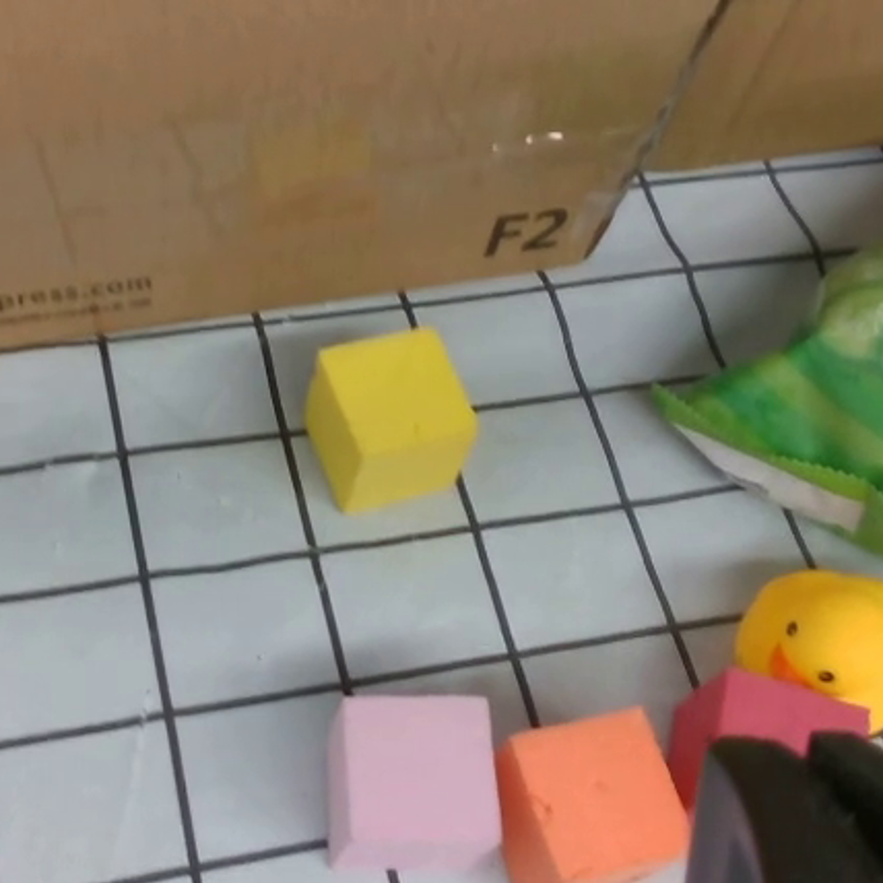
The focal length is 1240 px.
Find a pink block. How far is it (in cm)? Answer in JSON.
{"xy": [413, 793], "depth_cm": 29.8}
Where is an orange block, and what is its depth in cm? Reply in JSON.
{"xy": [589, 799], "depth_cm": 30.6}
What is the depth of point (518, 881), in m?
0.322
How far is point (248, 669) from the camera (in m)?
0.347
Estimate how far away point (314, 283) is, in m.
0.396
